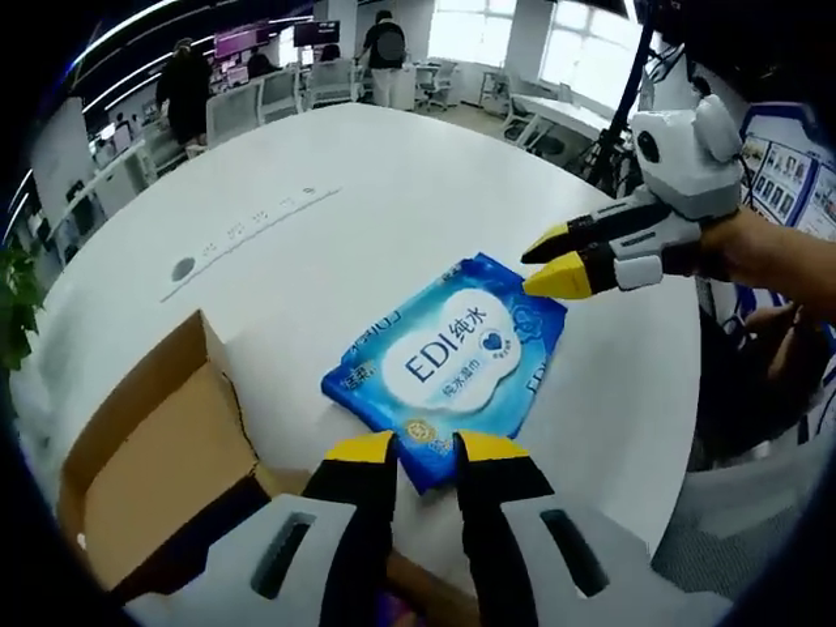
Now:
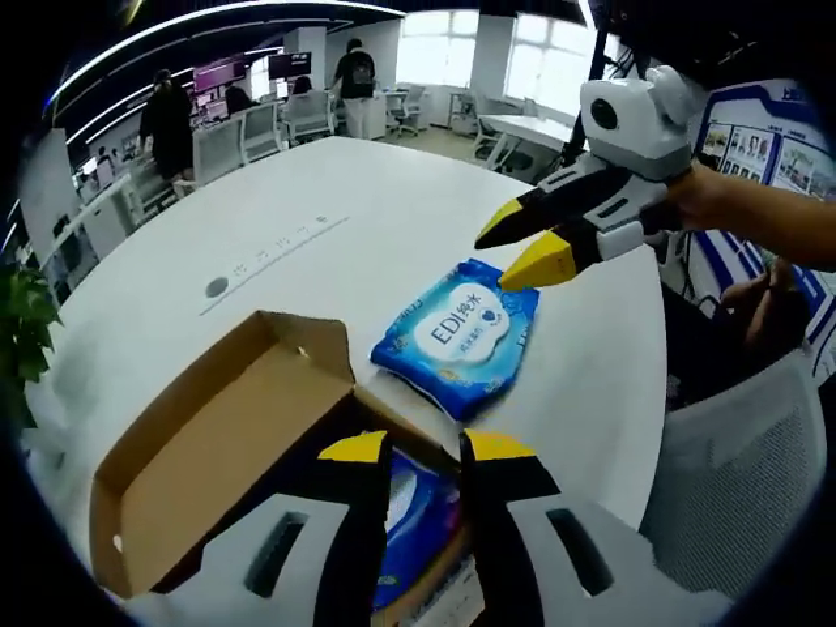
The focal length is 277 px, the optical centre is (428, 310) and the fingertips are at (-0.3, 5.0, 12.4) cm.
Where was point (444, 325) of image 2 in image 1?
[427, 353]
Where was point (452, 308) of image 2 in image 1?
[443, 327]
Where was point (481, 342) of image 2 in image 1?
[475, 383]
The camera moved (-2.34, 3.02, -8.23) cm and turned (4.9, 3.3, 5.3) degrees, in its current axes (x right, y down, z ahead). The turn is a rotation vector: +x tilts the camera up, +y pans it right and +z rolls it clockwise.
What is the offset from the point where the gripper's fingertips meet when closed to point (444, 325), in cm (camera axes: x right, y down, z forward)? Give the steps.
In image 1: (427, 353)
Lens distortion: small
Corrected for the turn = (427, 353) rotated by (-4.9, -3.3, -5.3) degrees = (416, 378)
Shift in y = 378 − 325 = 53 px
Pixels from centre = 378 − 310 = 68 px
Depth = (focal length × move down − pixels from centre × move ahead) ÷ shift = (277 × 3.02 − 68 × (-8.23)) ÷ 53 = (836.54 − (-559.64)) ÷ 53 = 1396.18 ÷ 53 = 26.3 cm
Right of the camera = (x − centre x) × depth ÷ focal length = (444 − 428) × 26.3 ÷ 277 = 1.5 cm
Down from the camera = (y − centre y) × depth ÷ focal length = (325 − 310) × 26.3 ÷ 277 = 1.4 cm
From the fingertips = (right, down, depth) − fingertips = (1.5, 1.4, 26.3) − (-0.3, 5.0, 12.4) = (1.8, -3.6, 13.9) cm
Between the fingers? no
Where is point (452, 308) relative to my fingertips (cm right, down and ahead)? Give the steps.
In image 1: (443, 327)
Lens distortion: small
Corrected for the turn = (443, 327) rotated by (-4.9, -3.3, -5.3) degrees = (430, 350)
Shift in y = 350 − 308 = 42 px
Pixels from centre = 350 − 310 = 40 px
Depth = (focal length × move down − pixels from centre × move ahead) ÷ shift = (277 × 3.02 − 40 × (-8.23)) ÷ 42 = (836.54 − (-329.2)) ÷ 42 = 1165.74 ÷ 42 = 27.8 cm
Right of the camera = (x − centre x) × depth ÷ focal length = (452 − 428) × 27.8 ÷ 277 = 2.4 cm
Down from the camera = (y − centre y) × depth ÷ focal length = (308 − 310) × 27.8 ÷ 277 = -0.2 cm
From the fingertips = (right, down, depth) − fingertips = (2.4, -0.2, 27.8) − (-0.3, 5.0, 12.4) = (2.7, -5.2, 15.4) cm
Between the fingers? no
